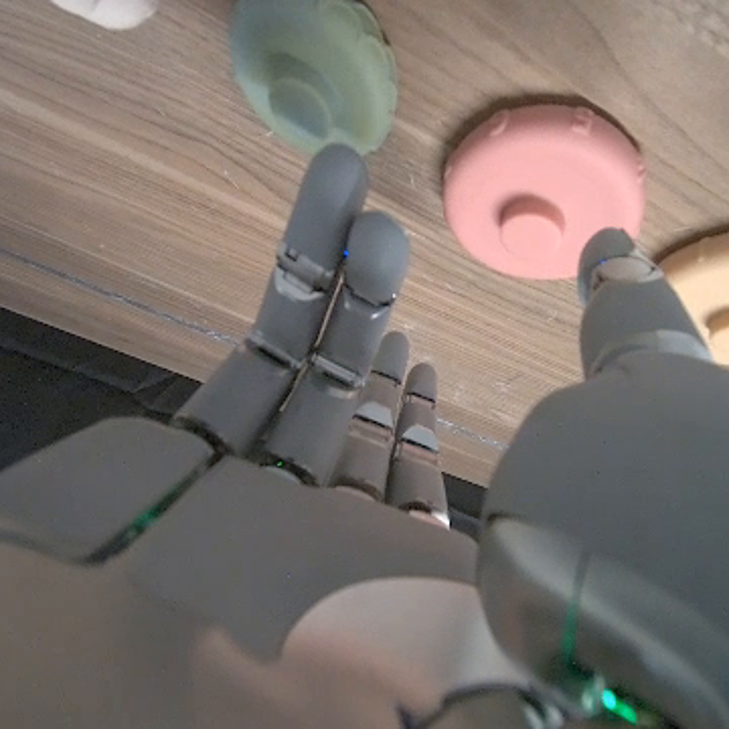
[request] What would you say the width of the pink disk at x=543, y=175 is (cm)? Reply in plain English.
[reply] A gripper closing on the pink disk at x=543, y=175 needs an opening of about 7.6 centimeters.
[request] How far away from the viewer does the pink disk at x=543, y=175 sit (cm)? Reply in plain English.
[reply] Measured from the camera, the pink disk at x=543, y=175 is 17.2 centimeters away.
